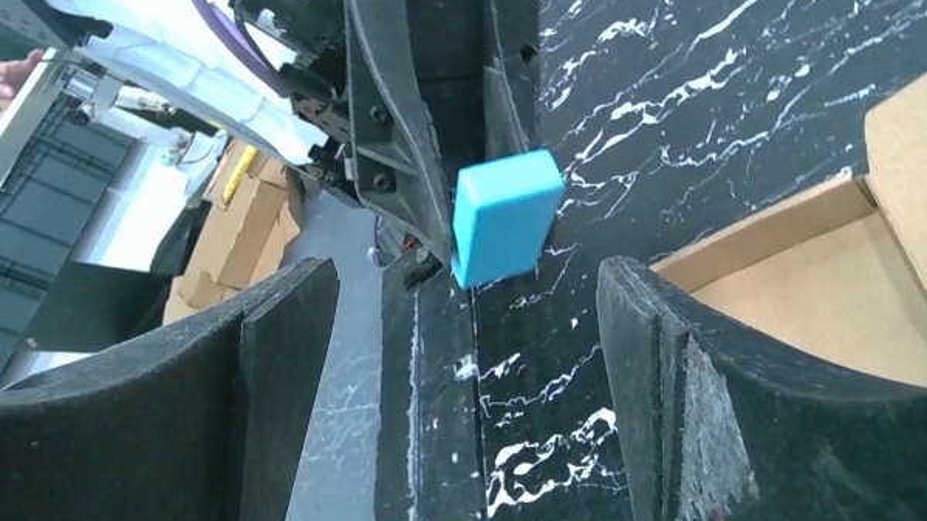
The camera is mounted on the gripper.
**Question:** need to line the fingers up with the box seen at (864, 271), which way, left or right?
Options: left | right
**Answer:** right

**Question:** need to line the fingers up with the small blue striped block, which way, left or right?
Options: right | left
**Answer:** right

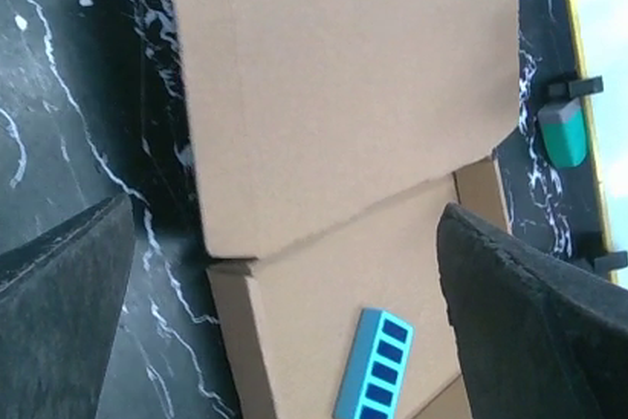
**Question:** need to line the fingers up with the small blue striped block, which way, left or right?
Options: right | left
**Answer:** right

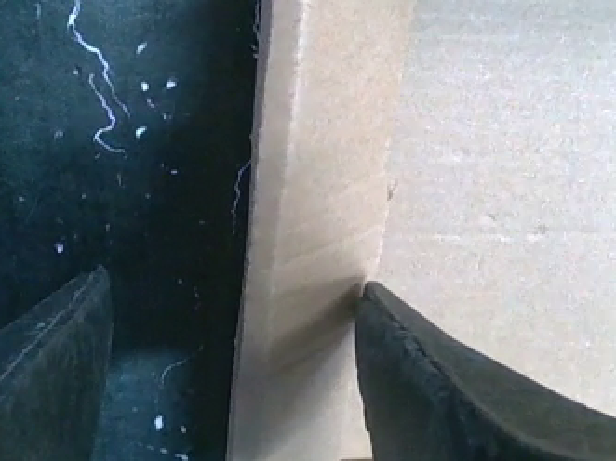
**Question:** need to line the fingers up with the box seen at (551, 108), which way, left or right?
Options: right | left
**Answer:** right

